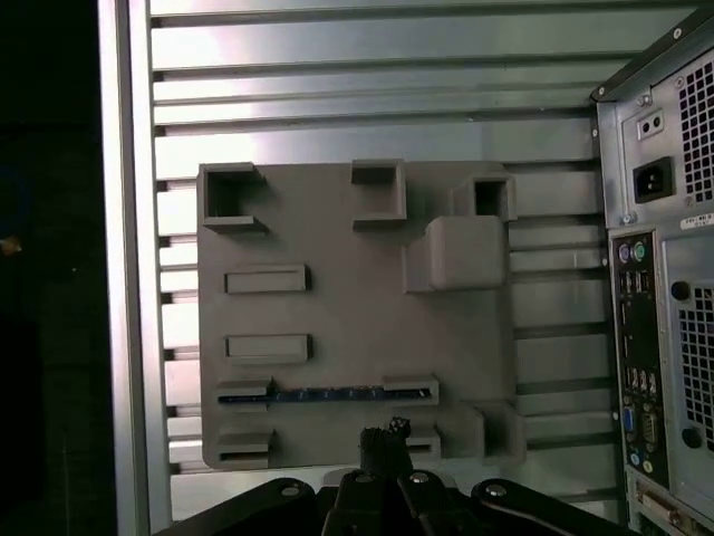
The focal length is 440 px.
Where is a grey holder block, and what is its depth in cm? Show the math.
Position in the image: (460, 256)
Edges: (452, 216), (455, 289)
Span in pixels = √((455 - 452)² + (289 - 216)²) = 73 px
Physical span ≈ 2.8 cm
Depth = focal length · physical span / span in pixels = 440 · 2.8 / 73 = 16.9 cm
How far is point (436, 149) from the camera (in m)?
0.317
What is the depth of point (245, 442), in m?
0.283
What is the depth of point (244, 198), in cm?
30.7
